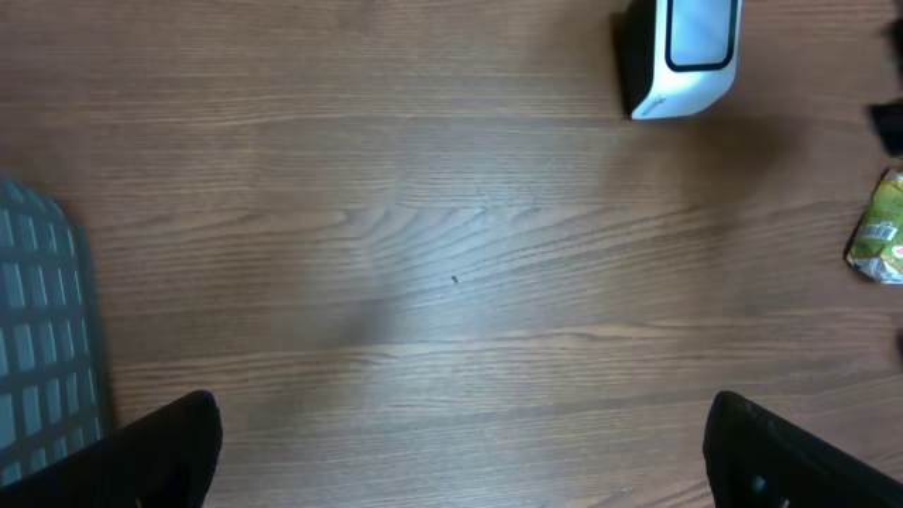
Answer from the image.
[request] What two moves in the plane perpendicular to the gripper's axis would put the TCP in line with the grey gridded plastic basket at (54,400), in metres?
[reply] 0.249 m to the left and 0.133 m down
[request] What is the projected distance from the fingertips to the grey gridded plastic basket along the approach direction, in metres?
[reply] 0.143 m
